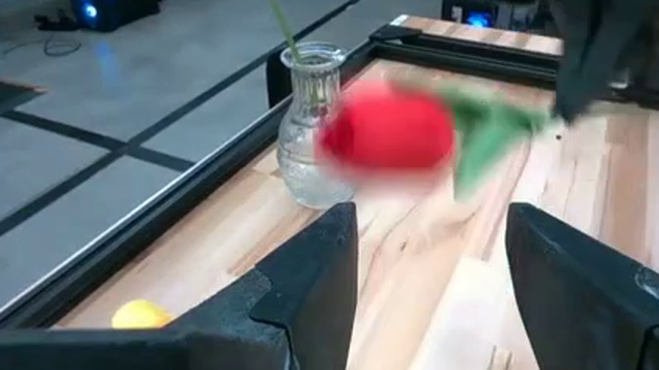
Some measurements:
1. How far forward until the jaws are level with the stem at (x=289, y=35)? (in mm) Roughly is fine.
282 mm
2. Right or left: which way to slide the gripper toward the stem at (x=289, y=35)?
left
